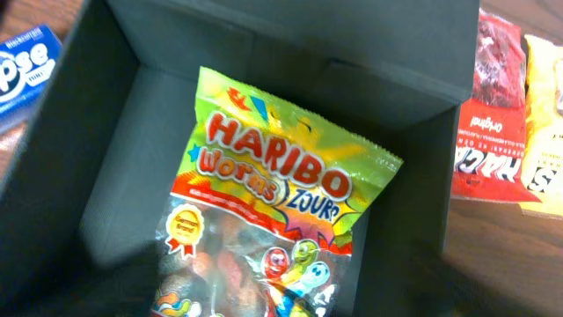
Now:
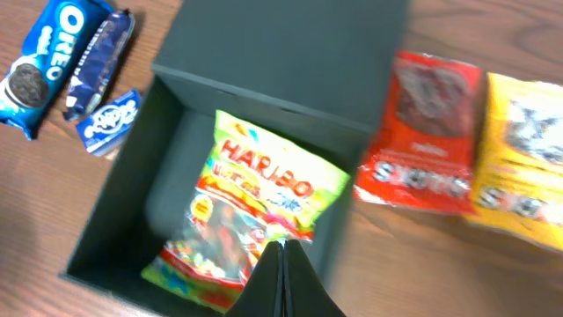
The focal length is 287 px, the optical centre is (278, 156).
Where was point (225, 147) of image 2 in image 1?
[216, 126]
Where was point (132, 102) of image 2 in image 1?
[41, 48]
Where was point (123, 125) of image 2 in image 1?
[26, 87]
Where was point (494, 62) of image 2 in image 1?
[523, 22]
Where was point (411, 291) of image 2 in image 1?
hidden
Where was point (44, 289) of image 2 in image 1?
out of view
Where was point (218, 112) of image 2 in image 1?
[202, 71]
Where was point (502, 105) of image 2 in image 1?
[547, 72]
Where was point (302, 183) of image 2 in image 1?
[333, 175]
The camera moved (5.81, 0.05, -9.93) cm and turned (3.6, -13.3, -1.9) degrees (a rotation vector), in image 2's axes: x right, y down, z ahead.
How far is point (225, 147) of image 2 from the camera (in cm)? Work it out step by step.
Match in image 1: (216, 126)
Lens distortion: small
With the camera's turn undone = (216, 126) rotated by (-3.6, 13.3, 1.9) degrees = (284, 144)
Parallax in x = 284 - 225 = 59 px
Pixels from centre = 284 - 278 = 6 px
Depth = (focal length * move right - pixels from centre * move ahead) / parallax = (287 * 5.81 - 6 * (-9.93)) / 59 = (1667.47 - (-59.58)) / 59 = 1727.05 / 59 = 29.3 cm
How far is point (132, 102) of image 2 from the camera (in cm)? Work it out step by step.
Match in image 1: (41, 48)
Lens distortion: small
With the camera's turn undone = (41, 48) rotated by (-3.6, 13.3, 1.9) degrees = (142, 76)
Parallax in y = 76 - 102 = -26 px
Pixels from centre = 76 - 156 = -80 px
Depth = (focal length * move down - pixels from centre * move ahead) / parallax = (287 * 0.05 - (-80) * (-9.93)) / (-26) = (14.35 - 794.4) / (-26) = -780.05 / (-26) = 30.0 cm
